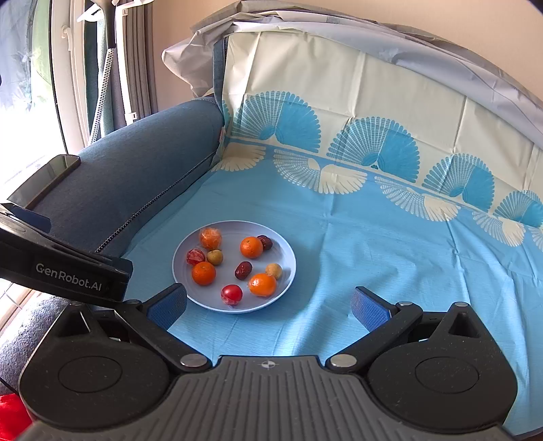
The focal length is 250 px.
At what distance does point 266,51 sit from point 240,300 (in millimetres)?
661

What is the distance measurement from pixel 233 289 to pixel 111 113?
85.4 cm

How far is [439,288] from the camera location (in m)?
0.393

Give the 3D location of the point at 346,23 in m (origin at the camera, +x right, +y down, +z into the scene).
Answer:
(0.214, -0.567, 0.516)

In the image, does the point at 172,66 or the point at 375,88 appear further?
the point at 172,66

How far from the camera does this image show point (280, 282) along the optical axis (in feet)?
1.273

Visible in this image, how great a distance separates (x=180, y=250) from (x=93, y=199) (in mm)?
174

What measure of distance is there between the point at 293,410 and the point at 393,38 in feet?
2.505

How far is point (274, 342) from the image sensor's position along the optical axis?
31.8cm

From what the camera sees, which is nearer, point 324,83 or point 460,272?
point 460,272

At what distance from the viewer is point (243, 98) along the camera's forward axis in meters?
0.671

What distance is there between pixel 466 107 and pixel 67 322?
2.812 feet

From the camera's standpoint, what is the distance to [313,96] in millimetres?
631

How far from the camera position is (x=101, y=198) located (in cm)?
35.8

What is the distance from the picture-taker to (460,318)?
0.072 meters

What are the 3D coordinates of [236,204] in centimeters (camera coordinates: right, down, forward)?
(-7.3, -5.1, 55.5)

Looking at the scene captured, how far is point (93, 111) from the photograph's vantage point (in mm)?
761

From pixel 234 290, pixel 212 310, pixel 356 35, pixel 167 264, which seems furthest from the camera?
pixel 356 35

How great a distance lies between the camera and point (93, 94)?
0.711 m

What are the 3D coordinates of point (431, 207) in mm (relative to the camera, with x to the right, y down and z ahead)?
(440, -54, 592)

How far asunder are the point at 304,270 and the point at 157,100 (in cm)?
104.3

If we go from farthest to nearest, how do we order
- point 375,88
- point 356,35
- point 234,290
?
point 375,88
point 356,35
point 234,290

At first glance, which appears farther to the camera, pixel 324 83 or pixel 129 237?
pixel 324 83
